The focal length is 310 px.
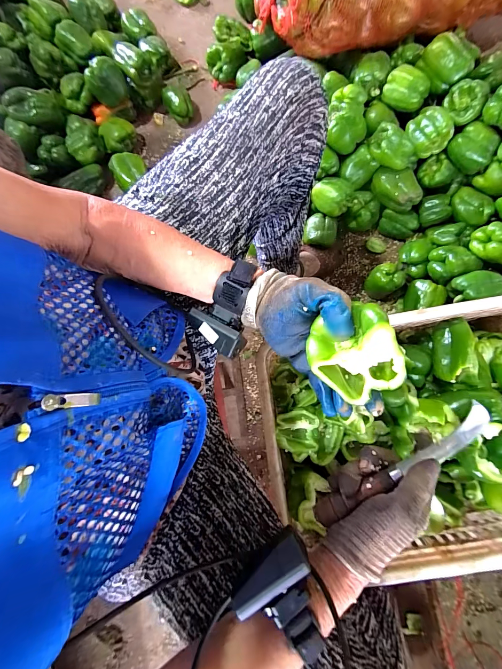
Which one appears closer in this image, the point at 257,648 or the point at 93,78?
the point at 257,648

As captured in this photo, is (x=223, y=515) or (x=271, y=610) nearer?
(x=271, y=610)

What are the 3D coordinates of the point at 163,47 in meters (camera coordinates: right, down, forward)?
(-0.245, -0.809, 0.806)

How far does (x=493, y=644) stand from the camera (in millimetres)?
665

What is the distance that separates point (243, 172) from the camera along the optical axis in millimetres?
355

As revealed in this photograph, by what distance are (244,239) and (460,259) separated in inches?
20.14

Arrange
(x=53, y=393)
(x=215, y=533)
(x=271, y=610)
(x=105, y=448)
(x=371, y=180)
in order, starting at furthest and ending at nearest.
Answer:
(x=371, y=180) > (x=215, y=533) > (x=271, y=610) > (x=105, y=448) > (x=53, y=393)

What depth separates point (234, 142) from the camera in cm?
34.8

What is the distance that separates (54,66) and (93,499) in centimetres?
103.0

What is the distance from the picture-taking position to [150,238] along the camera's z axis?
31.1cm

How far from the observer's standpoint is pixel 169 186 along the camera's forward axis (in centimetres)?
35.9

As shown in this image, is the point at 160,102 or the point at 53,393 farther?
the point at 160,102

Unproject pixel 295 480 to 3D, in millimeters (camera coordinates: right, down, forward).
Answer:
(77, 242, 544)

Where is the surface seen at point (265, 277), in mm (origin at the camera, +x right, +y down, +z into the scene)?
(15, -61, 316)

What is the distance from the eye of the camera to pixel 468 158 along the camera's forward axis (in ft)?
2.014

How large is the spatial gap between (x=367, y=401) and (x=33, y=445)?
258mm

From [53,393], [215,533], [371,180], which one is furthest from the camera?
[371,180]

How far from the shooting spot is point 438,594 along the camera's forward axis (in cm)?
68.3

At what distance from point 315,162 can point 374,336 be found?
11.82 inches

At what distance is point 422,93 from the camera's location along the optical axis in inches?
23.68

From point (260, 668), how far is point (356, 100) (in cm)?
89.1

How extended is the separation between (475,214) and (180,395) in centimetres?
75.1

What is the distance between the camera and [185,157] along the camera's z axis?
0.356 meters
